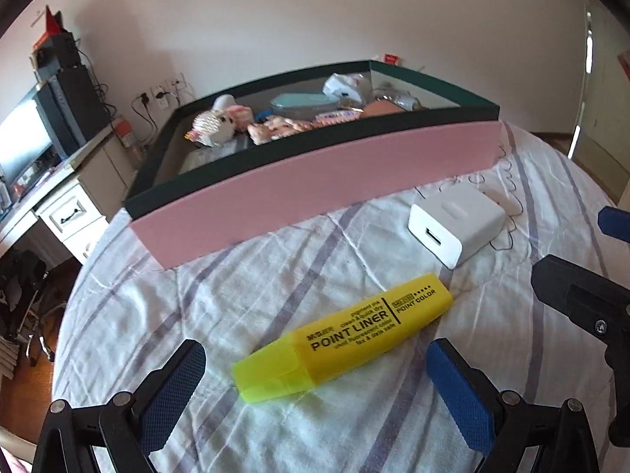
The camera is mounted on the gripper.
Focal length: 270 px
farther from lens, the white charger at (457, 220) or the yellow highlighter at (318, 351)	The white charger.
the yellow highlighter at (318, 351) physical width	0.9 in.
